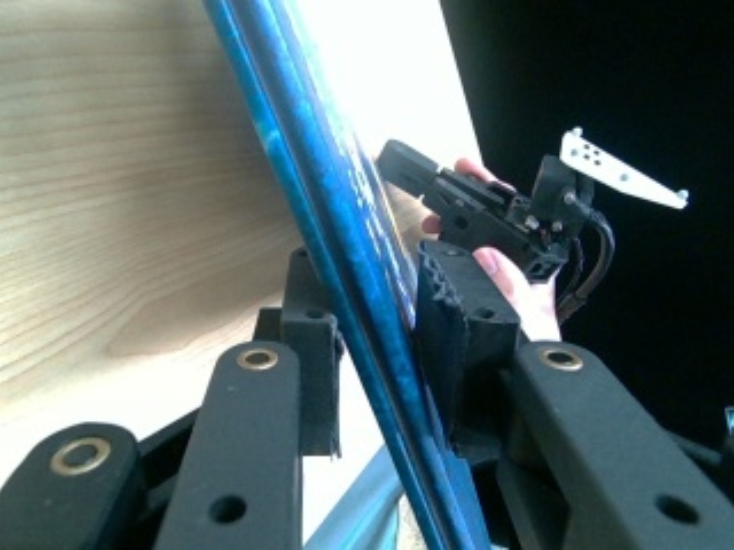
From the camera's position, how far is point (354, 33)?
1.203ft

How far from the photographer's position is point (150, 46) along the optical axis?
210 mm

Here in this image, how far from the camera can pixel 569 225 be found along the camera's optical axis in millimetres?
314

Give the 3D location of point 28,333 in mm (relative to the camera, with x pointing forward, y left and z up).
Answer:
(153, 110, -19)

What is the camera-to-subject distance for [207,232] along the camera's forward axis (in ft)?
0.730

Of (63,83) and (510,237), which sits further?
(510,237)

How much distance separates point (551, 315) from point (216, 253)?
0.240 metres

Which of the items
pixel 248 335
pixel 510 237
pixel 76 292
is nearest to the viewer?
pixel 76 292

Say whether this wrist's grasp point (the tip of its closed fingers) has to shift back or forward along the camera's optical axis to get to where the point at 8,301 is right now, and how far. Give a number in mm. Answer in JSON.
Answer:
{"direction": "forward", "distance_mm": 38}

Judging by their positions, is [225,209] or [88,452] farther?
[225,209]

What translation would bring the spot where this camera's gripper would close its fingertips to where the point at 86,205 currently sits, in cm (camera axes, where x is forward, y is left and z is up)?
(6.4, 10.5, 2.8)

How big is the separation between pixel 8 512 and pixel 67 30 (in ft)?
0.630

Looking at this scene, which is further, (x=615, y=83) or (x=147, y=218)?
(x=615, y=83)

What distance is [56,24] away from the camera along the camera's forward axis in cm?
17.5

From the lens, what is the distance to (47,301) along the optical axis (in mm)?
159

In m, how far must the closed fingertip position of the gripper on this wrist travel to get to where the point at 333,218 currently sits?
0.030

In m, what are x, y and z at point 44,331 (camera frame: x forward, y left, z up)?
(0.157, 0.108, -0.019)

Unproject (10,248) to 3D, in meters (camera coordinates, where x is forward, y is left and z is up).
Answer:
(0.152, 0.116, 0.009)

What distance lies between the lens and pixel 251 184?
0.252 metres

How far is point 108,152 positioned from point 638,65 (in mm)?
942

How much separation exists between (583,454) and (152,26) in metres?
0.235

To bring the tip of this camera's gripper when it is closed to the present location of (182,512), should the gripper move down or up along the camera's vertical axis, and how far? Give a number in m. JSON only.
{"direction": "down", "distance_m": 0.021}

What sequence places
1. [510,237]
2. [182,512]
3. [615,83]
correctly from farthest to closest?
[615,83] → [510,237] → [182,512]

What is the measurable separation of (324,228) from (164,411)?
0.463 feet

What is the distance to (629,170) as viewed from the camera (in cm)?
30.7

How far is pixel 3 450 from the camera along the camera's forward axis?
142mm
